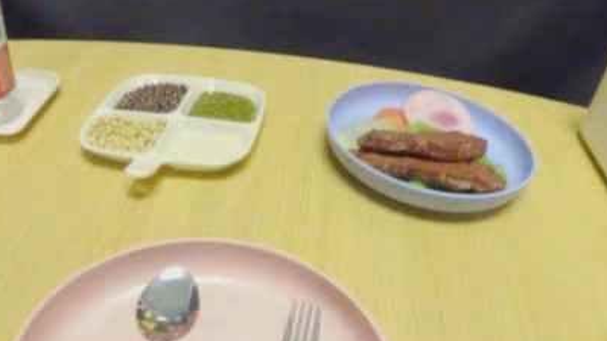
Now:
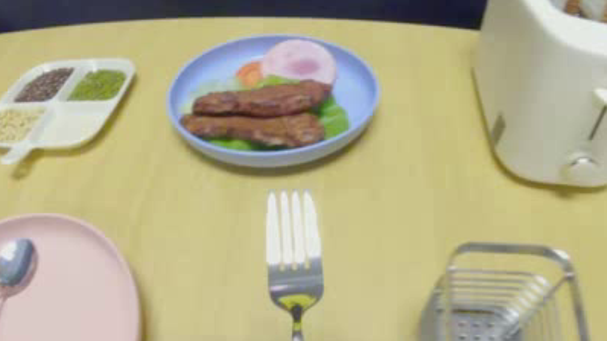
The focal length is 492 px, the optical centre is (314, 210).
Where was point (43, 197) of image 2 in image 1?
[184, 220]
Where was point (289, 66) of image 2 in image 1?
[431, 115]
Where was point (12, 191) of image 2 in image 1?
[136, 210]
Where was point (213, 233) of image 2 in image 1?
[414, 274]
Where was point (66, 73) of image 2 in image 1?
[178, 89]
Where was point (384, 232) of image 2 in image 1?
[568, 276]
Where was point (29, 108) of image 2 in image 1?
[143, 119]
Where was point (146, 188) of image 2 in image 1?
[316, 221]
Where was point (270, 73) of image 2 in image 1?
[415, 120]
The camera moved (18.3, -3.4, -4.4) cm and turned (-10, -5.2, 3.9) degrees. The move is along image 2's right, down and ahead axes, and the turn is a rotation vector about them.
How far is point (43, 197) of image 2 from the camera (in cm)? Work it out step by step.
In image 1: (184, 220)
Lens distortion: too large to triangulate
Depth ~ 40.7 cm
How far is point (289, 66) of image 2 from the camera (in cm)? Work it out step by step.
In image 1: (431, 115)
Lens distortion: too large to triangulate
Depth ~ 50.8 cm
